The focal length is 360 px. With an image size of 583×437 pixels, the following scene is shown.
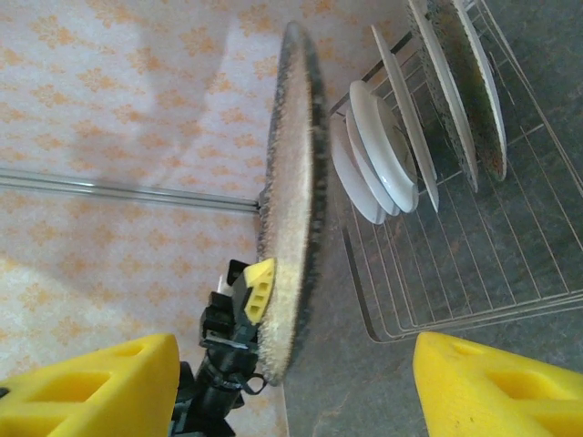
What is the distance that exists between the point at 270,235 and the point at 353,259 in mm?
347

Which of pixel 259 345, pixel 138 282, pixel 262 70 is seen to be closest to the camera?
pixel 259 345

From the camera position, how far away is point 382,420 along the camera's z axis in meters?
0.617

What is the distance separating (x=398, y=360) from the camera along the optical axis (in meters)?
0.600

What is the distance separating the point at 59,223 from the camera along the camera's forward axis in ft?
2.657

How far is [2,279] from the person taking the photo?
0.716 meters

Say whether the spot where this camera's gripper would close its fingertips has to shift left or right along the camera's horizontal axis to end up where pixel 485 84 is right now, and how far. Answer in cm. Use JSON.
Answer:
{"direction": "right", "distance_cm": 16.0}

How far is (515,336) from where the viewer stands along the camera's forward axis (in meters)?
0.455

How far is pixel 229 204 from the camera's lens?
3.458 ft

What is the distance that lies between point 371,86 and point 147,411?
677 millimetres

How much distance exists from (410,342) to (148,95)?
622 millimetres

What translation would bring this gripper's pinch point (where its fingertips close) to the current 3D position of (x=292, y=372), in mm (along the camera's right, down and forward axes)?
(-6, 340, 753)

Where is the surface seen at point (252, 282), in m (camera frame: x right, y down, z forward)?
(-0.042, 0.067, 0.356)

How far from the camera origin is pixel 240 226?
1.076m

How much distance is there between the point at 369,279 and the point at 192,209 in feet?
1.850

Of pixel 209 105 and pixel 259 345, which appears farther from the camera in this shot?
pixel 209 105

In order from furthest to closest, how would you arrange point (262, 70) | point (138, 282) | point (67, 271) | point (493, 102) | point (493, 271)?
point (138, 282) > point (67, 271) > point (262, 70) > point (493, 271) > point (493, 102)

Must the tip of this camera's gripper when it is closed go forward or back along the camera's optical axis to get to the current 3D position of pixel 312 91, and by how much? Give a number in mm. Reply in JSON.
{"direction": "forward", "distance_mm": 91}

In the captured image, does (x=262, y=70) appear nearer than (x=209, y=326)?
No

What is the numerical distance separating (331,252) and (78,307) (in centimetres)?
56.2

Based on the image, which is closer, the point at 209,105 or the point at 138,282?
the point at 209,105

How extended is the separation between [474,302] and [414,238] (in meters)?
0.137

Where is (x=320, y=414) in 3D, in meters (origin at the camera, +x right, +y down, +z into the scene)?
(0.053, 0.424, 0.753)

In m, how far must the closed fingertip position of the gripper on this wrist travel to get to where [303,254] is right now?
0.082

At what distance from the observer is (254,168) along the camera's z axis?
92.5 cm

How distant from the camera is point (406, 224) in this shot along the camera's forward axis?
0.611 meters

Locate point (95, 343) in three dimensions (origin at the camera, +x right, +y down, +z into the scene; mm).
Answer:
(-432, 277, 762)
